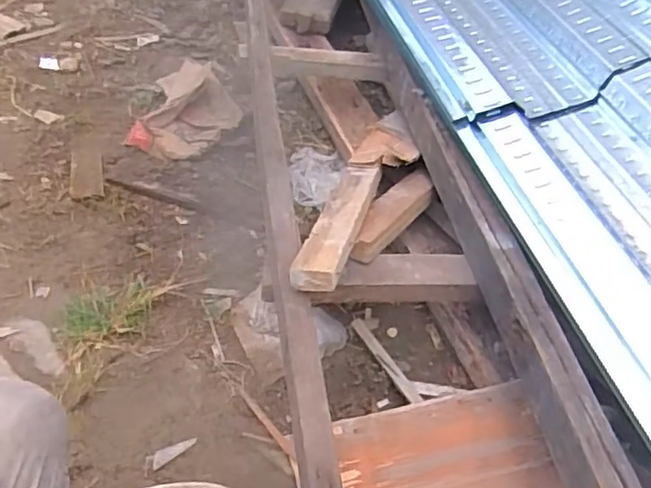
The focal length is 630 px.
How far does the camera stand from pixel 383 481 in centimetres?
86.5

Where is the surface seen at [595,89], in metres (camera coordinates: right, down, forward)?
(0.466, -0.267, 1.065)

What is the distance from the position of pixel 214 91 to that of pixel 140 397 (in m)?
0.74

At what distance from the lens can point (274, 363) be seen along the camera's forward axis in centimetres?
101.3

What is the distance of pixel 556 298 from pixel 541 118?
0.38 metres

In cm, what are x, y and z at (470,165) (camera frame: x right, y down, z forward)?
(23.6, -12.7, 100.6)

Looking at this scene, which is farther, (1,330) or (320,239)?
(1,330)

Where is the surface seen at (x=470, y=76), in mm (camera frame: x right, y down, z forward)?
(258, -297, 1097)

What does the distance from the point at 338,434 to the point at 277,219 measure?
0.32 meters

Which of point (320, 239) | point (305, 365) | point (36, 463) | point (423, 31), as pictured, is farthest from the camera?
point (423, 31)

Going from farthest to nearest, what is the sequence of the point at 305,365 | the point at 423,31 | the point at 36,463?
the point at 423,31 > the point at 305,365 > the point at 36,463

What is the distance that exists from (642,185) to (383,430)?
0.54 m

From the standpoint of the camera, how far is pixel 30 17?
1.64 metres

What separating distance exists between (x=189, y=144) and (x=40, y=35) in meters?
0.58

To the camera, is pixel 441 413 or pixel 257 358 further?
pixel 257 358

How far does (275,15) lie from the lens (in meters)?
1.56

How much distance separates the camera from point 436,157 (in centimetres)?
108.6

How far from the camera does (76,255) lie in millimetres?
1127

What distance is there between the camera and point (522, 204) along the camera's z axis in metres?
0.91

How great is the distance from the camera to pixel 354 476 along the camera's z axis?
874 millimetres

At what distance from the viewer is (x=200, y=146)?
133.2cm

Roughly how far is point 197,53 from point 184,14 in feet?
0.52
